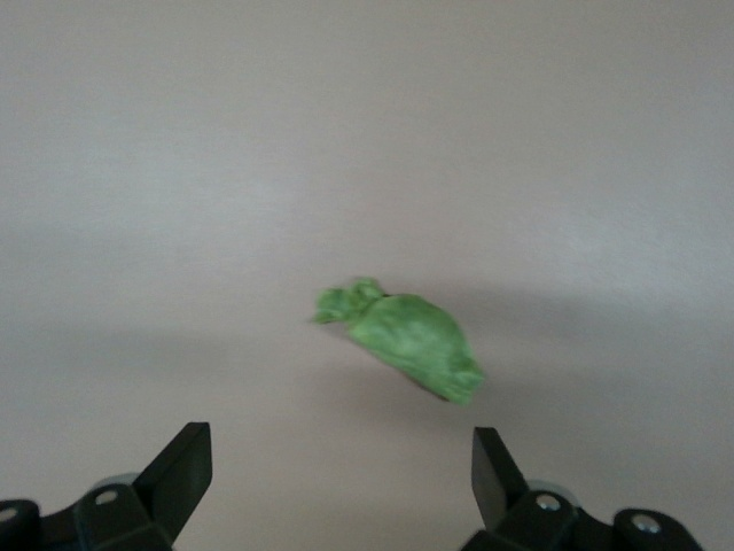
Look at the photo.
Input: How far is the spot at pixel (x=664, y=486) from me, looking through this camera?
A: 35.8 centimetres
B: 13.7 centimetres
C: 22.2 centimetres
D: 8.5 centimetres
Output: A
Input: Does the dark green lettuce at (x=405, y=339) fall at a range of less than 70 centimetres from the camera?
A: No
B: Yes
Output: B
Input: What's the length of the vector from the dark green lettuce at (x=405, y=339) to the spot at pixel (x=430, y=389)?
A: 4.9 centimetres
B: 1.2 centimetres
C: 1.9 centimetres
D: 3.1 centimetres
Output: A
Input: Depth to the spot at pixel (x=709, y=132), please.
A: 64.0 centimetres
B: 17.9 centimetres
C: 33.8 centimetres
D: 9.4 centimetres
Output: C
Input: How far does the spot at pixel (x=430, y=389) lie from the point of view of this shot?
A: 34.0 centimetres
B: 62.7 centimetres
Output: A
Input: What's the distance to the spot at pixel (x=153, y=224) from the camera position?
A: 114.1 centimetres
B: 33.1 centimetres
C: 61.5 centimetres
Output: B
